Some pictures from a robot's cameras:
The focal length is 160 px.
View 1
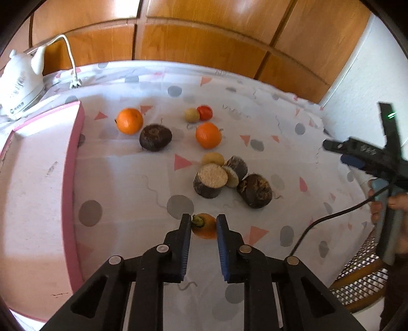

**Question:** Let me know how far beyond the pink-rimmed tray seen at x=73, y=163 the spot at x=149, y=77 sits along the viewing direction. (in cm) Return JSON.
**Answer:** {"result_cm": 12.0}

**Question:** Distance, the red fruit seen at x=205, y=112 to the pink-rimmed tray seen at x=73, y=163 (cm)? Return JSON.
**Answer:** {"result_cm": 22.1}

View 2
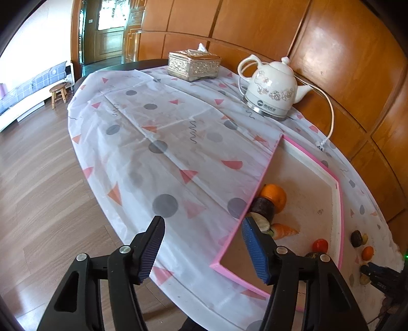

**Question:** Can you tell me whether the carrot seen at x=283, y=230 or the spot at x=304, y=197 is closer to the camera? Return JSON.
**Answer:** {"result": "carrot seen at x=283, y=230"}

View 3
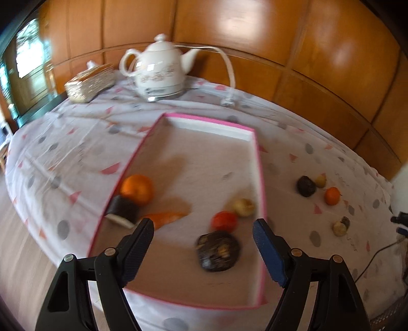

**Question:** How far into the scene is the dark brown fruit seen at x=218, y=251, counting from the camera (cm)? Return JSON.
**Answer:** {"result_cm": 14.4}

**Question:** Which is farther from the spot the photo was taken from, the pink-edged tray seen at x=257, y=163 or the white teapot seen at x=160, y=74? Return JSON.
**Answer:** {"result": "white teapot"}

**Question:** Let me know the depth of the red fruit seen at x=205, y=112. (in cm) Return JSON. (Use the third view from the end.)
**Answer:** {"result_cm": 25.8}

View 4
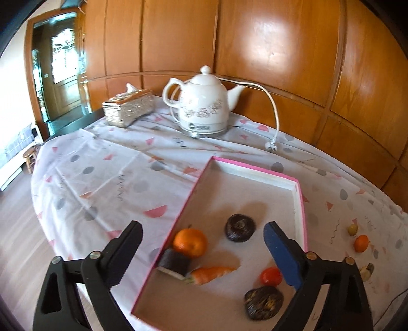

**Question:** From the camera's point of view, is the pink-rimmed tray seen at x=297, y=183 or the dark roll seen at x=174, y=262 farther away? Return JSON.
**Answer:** {"result": "pink-rimmed tray"}

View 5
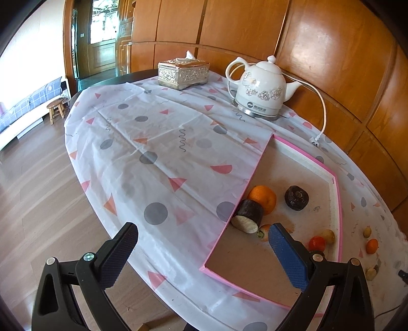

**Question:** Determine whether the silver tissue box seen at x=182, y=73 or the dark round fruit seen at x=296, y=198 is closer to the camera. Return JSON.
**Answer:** {"result": "dark round fruit"}

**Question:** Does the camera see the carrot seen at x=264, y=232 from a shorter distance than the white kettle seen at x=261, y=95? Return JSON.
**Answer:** {"result": true}

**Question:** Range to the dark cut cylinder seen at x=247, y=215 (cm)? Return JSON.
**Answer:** {"result_cm": 16.4}

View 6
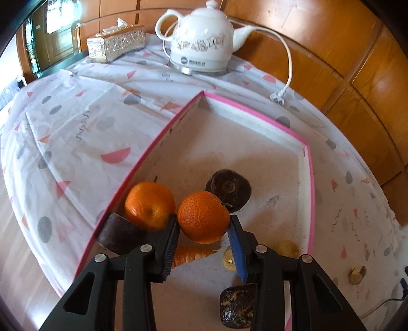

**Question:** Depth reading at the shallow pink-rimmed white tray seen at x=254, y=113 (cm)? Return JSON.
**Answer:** {"result_cm": 20.9}

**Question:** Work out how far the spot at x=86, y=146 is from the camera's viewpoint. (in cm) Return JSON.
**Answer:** {"result_cm": 16.1}

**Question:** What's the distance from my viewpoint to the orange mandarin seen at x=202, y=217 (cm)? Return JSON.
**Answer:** {"result_cm": 9.7}

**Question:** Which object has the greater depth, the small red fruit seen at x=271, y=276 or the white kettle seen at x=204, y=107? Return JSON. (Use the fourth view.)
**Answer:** {"result": "white kettle"}

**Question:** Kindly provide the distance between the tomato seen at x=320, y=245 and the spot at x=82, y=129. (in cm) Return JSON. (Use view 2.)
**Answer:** {"result_cm": 46.7}

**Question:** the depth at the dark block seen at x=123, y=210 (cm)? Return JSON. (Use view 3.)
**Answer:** {"result_cm": 15.5}

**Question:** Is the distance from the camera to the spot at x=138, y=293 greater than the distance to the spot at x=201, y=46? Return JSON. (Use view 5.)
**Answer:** {"result": false}

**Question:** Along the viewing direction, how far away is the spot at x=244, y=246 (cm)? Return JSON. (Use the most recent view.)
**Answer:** {"result_cm": 7.7}

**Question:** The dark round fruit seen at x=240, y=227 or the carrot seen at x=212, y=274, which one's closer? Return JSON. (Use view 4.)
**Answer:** {"result": "carrot"}

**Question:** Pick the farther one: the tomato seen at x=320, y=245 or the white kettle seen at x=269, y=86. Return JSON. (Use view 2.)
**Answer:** {"result": "white kettle"}

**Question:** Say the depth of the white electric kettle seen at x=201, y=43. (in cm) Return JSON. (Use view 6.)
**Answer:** {"result_cm": 23.0}

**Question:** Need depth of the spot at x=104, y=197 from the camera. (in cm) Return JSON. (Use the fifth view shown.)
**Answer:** {"result_cm": 20.6}

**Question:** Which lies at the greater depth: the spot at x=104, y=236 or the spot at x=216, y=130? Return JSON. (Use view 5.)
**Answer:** {"result": "spot at x=216, y=130"}

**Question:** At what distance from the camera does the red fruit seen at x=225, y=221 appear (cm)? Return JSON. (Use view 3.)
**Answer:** {"result_cm": 17.4}

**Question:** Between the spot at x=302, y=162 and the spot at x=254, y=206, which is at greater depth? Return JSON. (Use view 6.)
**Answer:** {"result": "spot at x=302, y=162"}

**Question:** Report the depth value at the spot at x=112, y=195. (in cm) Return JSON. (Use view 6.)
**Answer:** {"result_cm": 13.9}

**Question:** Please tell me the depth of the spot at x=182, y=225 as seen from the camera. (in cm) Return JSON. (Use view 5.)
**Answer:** {"result_cm": 18.4}

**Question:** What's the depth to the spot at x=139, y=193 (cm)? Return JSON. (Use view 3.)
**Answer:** {"result_cm": 17.5}

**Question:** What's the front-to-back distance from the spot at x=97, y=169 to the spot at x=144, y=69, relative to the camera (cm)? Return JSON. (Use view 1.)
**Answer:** {"result_cm": 14.3}

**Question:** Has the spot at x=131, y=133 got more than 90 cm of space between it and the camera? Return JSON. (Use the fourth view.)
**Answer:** {"result": false}

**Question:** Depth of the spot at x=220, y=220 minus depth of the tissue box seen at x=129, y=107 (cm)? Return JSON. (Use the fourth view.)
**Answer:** {"result_cm": -21.4}

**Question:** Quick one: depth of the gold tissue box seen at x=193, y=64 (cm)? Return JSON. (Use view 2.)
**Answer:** {"result_cm": 41.3}

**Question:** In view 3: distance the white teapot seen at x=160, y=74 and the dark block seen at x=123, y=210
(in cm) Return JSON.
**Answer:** {"result_cm": 34.8}

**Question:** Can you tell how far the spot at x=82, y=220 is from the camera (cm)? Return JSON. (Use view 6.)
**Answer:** {"result_cm": 11.8}

